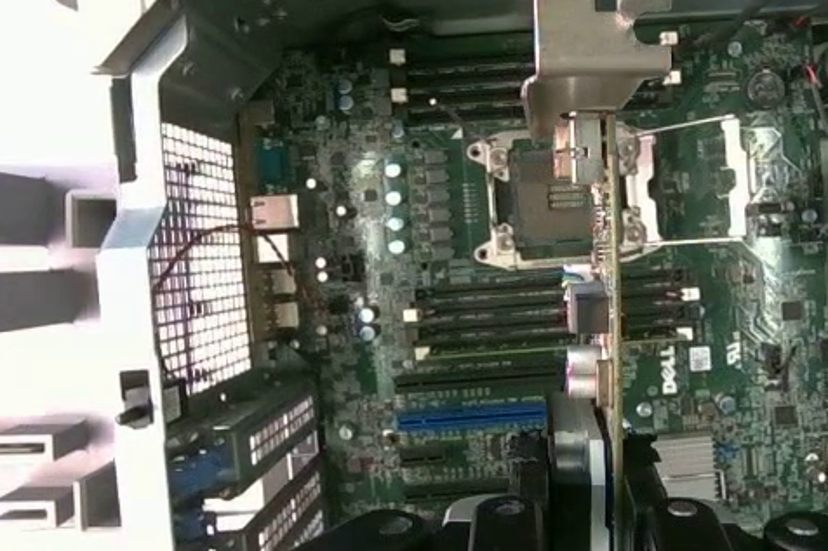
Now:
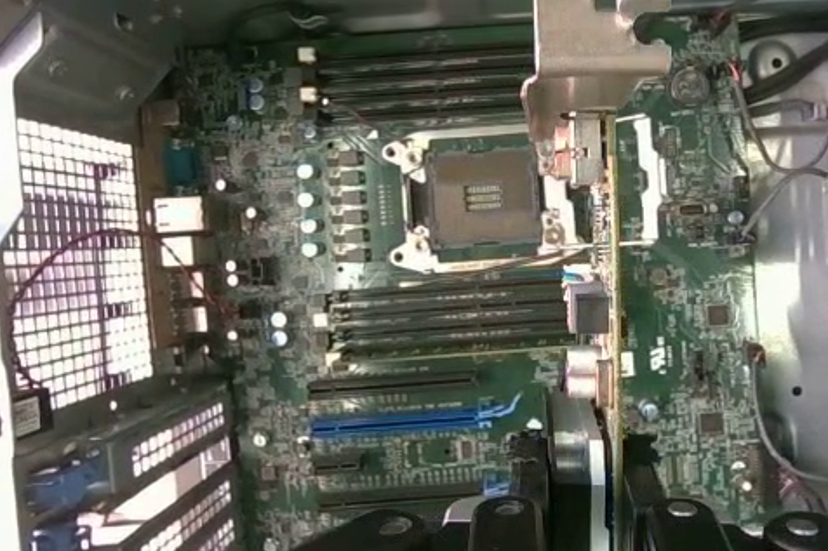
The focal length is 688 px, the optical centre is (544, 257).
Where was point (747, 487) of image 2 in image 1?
[821, 478]
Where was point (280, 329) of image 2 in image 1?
[368, 324]
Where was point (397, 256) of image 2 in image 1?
[481, 253]
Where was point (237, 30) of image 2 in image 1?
[338, 32]
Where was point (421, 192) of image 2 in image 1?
[505, 190]
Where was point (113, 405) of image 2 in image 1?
[223, 397]
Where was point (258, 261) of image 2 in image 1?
[347, 258]
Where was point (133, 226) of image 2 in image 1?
[234, 223]
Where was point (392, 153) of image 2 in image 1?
[476, 153]
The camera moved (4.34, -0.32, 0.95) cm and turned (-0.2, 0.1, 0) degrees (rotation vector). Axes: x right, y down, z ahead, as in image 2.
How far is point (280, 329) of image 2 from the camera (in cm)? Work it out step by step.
In image 1: (368, 324)
Lens distortion: small
Without the rotation = (368, 324) rotated by (0.2, -0.1, 0) degrees = (367, 322)
Shift in x = 367 - 280 = 87 px
Pixels from centre = 367 - 544 = -177 px
Depth = (focal length * move right - pixels from centre * move ahead) / shift = (688 * 4.34 - (-177) * 0.95) / 87 = (2985.92 - (-168.15)) / 87 = 3154.07 / 87 = 36.3 cm
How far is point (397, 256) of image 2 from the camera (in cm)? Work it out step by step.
In image 1: (481, 253)
Lens distortion: small
Without the rotation = (481, 253) rotated by (0.2, -0.1, 0) degrees = (480, 251)
Shift in x = 480 - 397 = 83 px
Pixels from centre = 480 - 544 = -64 px
Depth = (focal length * move right - pixels from centre * move ahead) / shift = (688 * 4.34 - (-64) * 0.95) / 83 = (2985.92 - (-60.8)) / 83 = 3046.72 / 83 = 36.7 cm
